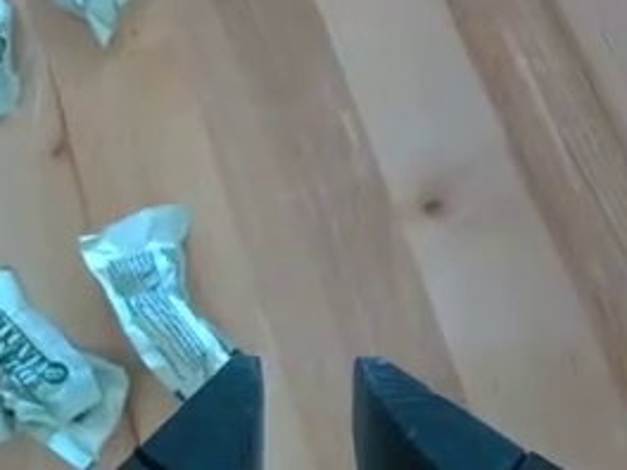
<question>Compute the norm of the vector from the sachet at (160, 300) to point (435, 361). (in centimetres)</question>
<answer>7.5 cm</answer>
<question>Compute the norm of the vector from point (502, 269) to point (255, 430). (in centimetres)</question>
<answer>12.4 cm</answer>
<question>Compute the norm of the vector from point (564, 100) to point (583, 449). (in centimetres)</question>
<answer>8.3 cm</answer>
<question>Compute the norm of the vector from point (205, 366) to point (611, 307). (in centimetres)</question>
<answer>10.3 cm</answer>
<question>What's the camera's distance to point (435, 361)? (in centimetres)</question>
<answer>19.6 cm</answer>
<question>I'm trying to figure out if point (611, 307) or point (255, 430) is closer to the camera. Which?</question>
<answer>Point (255, 430)</answer>
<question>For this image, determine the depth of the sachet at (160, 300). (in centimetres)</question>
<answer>21.0 cm</answer>
